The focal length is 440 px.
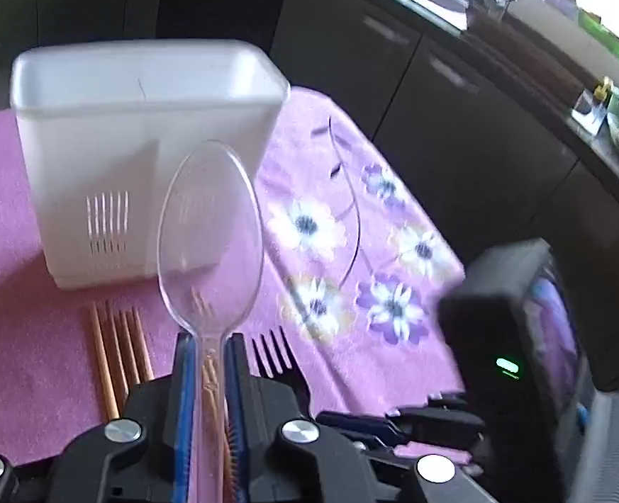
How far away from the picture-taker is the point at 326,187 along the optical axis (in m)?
0.438

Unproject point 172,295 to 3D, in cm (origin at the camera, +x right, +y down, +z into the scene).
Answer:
(-4.3, 1.4, 13.4)

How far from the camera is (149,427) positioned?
3.24 inches

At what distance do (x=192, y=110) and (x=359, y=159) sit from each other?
315mm

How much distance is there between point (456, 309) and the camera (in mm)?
127

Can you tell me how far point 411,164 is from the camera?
3.218ft

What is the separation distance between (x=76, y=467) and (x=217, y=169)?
0.350 ft

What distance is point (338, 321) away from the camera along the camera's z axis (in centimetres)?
34.1

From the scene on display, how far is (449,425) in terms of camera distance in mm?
202

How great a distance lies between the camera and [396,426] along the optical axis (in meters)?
0.217

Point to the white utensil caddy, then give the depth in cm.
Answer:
(142, 145), 20.2 cm

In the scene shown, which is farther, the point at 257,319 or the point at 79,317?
the point at 257,319

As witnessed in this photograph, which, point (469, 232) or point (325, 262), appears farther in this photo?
point (469, 232)

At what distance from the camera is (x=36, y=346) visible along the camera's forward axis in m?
0.241

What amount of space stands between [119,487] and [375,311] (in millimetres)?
310

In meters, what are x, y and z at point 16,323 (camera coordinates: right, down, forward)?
(-0.194, 0.051, 0.243)

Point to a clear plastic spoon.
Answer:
[210,237]

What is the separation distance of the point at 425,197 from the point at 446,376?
69.8 centimetres

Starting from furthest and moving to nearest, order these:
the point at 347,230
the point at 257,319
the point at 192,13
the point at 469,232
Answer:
the point at 192,13
the point at 469,232
the point at 347,230
the point at 257,319
